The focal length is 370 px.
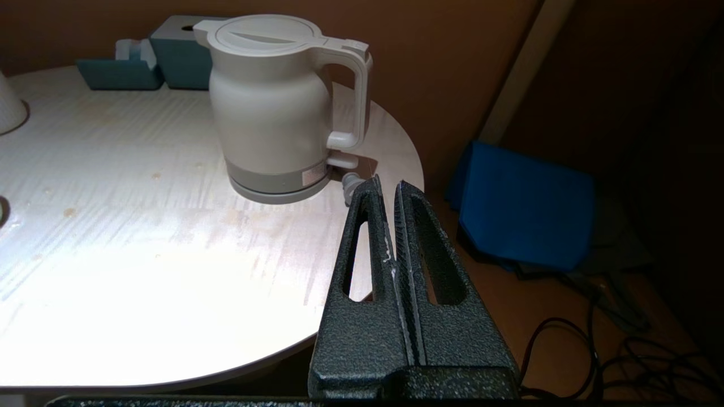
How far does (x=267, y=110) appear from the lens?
1.207ft

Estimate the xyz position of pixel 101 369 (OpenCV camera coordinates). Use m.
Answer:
(-0.221, 0.142, 0.309)

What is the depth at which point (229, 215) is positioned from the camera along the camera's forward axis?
0.438m

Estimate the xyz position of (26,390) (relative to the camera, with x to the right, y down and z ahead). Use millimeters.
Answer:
(-272, 153, 297)

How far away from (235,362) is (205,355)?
2.9 cm

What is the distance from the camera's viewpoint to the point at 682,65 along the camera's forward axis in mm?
673

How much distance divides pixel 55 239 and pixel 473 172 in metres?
0.680

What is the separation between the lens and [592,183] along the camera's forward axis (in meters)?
0.772

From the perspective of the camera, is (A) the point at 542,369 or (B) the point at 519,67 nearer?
(A) the point at 542,369

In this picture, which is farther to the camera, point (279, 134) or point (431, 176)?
point (431, 176)

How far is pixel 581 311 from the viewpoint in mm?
688

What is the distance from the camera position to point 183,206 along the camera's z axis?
1.456 ft

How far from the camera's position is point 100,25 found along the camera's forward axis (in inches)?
25.96

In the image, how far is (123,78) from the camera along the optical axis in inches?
24.08

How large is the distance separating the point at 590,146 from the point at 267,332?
82.4 centimetres

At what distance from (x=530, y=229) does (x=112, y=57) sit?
89.4 cm

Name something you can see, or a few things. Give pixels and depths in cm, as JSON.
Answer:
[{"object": "white kettle", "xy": [271, 108], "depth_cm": 36.6}]

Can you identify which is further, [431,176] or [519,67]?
[431,176]
